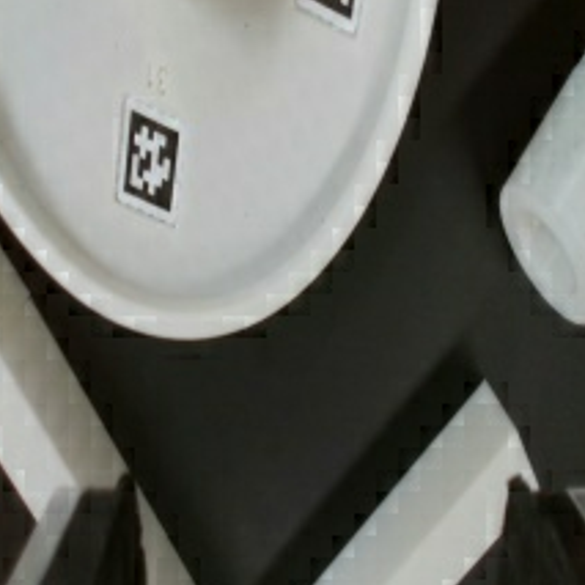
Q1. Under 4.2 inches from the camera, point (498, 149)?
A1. No

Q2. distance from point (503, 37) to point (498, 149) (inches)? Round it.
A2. Approx. 1 inch

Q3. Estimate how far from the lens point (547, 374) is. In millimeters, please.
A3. Approx. 207 millimeters

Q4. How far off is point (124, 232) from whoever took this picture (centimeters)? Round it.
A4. Approx. 19 centimeters

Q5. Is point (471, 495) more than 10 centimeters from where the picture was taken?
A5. Yes

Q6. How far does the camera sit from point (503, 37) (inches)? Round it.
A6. Approx. 7 inches

